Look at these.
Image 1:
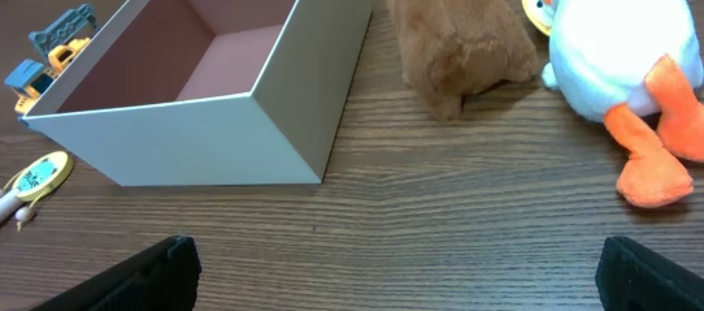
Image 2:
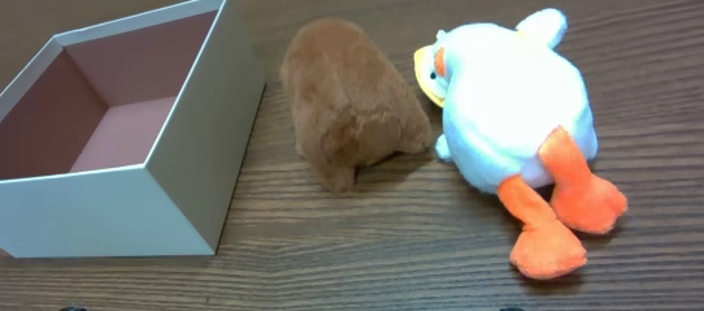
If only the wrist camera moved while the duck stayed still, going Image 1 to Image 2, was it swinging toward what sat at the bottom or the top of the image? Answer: The top
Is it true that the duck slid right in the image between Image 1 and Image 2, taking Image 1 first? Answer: No
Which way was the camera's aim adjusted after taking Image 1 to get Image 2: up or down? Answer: Up
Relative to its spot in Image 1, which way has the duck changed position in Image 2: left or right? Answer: Left
